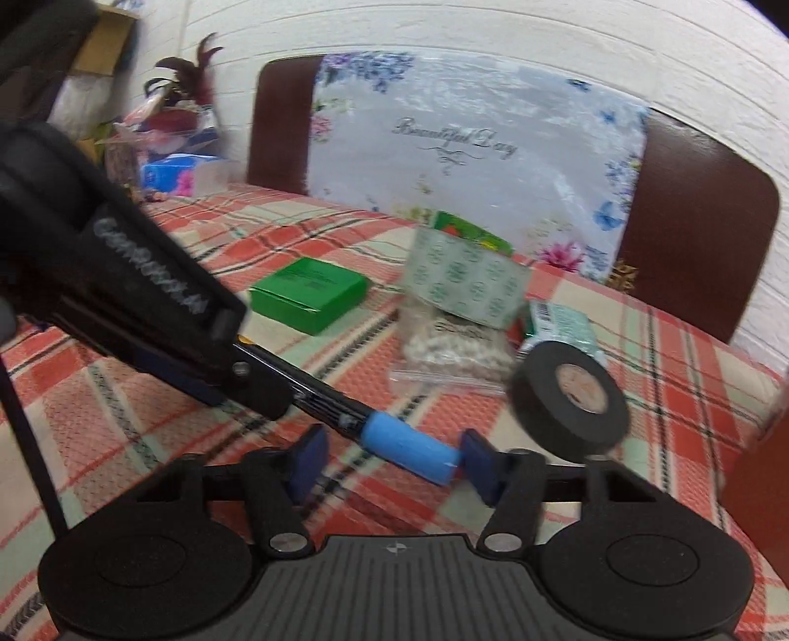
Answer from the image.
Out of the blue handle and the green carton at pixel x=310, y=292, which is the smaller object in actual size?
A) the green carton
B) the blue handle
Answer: B)
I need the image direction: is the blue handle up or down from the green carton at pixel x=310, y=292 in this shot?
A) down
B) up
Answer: A)
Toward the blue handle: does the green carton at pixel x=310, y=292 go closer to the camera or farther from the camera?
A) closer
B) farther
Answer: A)
